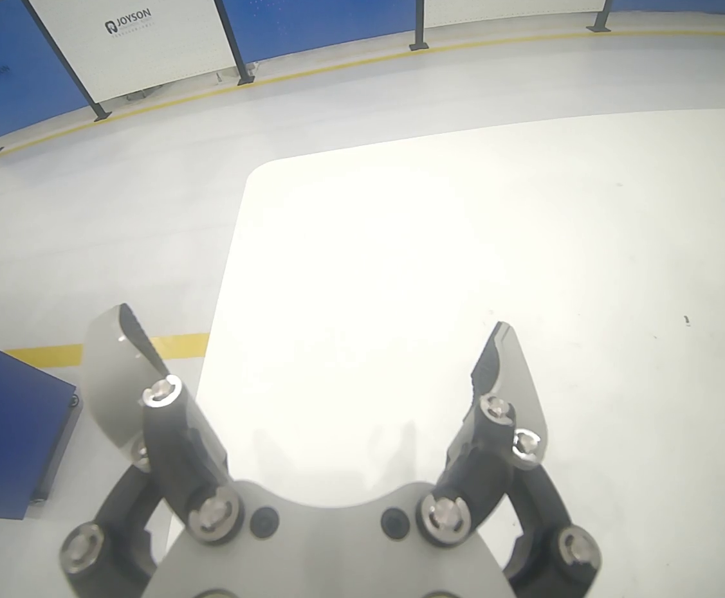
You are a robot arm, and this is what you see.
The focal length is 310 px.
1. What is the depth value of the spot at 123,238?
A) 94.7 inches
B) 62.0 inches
B
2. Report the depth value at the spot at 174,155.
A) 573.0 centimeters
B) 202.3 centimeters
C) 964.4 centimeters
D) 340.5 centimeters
B
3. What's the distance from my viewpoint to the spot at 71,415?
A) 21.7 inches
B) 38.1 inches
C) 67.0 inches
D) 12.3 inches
B
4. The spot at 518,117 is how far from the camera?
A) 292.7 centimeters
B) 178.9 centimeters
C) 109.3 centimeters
B
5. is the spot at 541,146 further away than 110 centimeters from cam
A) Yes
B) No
B
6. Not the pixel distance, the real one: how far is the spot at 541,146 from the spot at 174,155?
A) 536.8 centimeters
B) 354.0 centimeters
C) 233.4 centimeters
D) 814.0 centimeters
C
